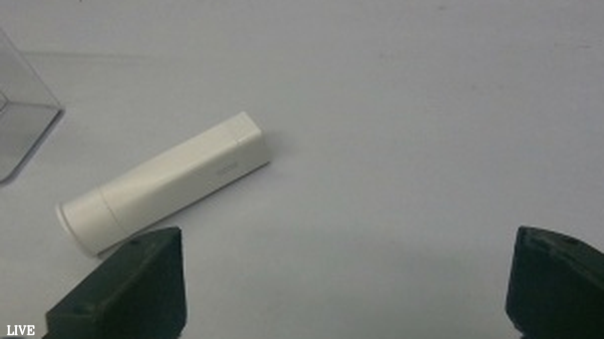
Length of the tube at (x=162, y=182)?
In real life, the tube at (x=162, y=182) is about 84 millimeters long.
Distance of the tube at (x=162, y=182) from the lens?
In this image, the depth of the tube at (x=162, y=182) is roughly 175 millimeters.
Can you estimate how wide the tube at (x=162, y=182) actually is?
To fit around the tube at (x=162, y=182), the fingers should spread 25 millimeters.
